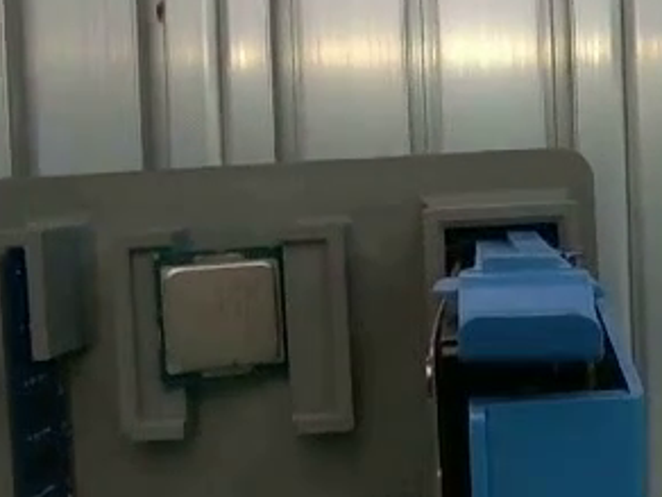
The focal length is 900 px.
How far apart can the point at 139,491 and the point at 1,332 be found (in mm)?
63

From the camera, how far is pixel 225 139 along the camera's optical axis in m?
0.27

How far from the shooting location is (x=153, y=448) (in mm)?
274

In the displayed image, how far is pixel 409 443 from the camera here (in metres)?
0.26

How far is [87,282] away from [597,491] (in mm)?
193

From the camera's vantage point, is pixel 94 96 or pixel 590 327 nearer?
pixel 590 327

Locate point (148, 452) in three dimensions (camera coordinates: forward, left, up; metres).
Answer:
(0.274, 0.051, -0.059)

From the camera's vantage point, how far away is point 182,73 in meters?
0.27

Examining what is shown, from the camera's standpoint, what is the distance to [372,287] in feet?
0.85

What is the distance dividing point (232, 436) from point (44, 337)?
5.9 centimetres

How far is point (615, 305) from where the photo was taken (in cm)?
25.7

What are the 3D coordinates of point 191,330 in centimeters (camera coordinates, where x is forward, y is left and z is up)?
(25.9, 3.7, -2.2)

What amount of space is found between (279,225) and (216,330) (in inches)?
1.33

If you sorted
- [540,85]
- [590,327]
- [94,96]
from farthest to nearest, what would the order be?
[94,96] → [540,85] → [590,327]

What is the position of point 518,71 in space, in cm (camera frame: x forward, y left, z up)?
(25.8, -5.5, 5.2)

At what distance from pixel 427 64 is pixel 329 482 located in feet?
0.41

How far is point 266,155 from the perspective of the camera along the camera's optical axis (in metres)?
0.27

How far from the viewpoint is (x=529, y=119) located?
0.846 feet

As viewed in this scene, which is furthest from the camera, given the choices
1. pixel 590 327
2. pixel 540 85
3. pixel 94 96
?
pixel 94 96

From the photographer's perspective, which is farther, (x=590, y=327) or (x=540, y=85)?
(x=540, y=85)

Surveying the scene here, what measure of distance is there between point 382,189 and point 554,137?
53 millimetres

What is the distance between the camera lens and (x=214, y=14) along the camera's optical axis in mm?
272

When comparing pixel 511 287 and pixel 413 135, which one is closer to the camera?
pixel 511 287
